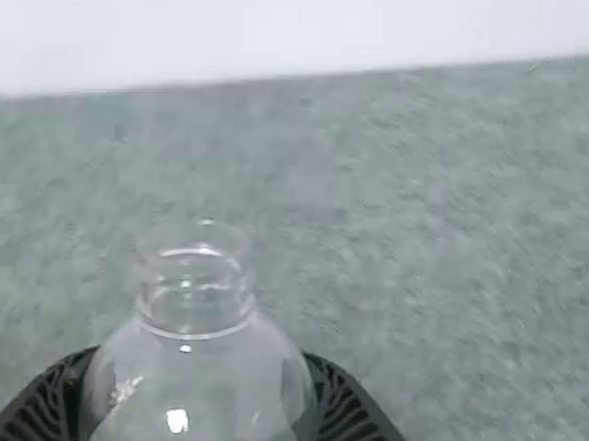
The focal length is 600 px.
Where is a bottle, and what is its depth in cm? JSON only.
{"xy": [200, 404], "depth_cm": 10.7}
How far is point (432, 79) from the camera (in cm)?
43.8
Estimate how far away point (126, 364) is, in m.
0.11
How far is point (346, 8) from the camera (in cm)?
41.0
